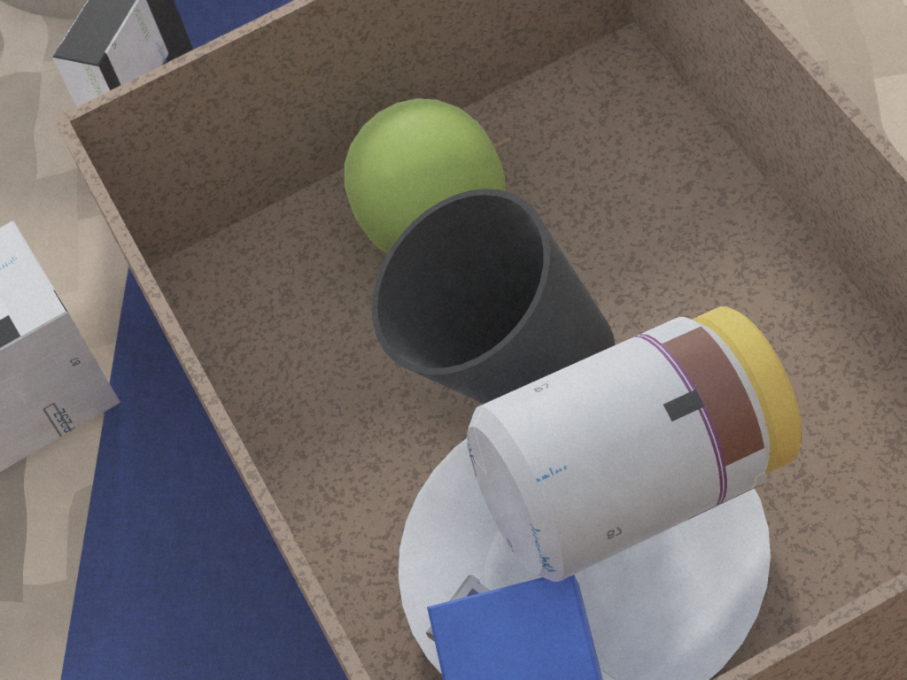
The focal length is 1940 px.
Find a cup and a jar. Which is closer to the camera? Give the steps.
Cup: at (482, 297), depth ≈ 87.5 cm
Jar: at (633, 441), depth ≈ 73.7 cm
Compare the depths: 73.7 < 87.5
Closer: jar
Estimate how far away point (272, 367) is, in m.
0.940
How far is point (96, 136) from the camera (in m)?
0.906
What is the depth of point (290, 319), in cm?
95.5
